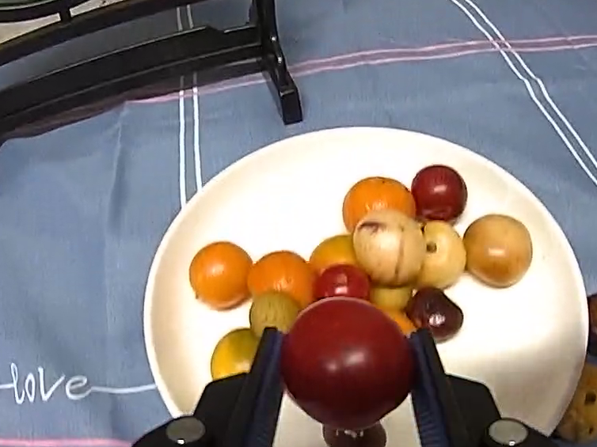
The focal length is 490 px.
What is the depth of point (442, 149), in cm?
33.8
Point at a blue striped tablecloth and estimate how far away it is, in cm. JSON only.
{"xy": [424, 47], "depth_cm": 45.2}
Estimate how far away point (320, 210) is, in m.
0.331
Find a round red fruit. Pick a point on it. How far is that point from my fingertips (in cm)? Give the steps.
Where the fingertips would meet: at (342, 341), depth ~ 13.1 cm
Round red fruit: at (345, 357), depth ~ 10.3 cm
Ahead = object depth - fingertip depth = 10.3 - 13.1 = -2.8 cm
Right of the fingertips ~ 0.1 cm
Down from the fingertips ~ -0.4 cm
Straight-line distance = sqrt(ahead**2 + right**2 + down**2) = sqrt((-2.8)**2 + 0.1**2 + (-0.4)**2) = 2.8 cm
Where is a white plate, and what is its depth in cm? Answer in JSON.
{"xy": [203, 221], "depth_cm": 30.6}
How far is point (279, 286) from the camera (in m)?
0.254
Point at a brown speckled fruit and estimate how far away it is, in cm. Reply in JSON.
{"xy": [591, 404], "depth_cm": 22.7}
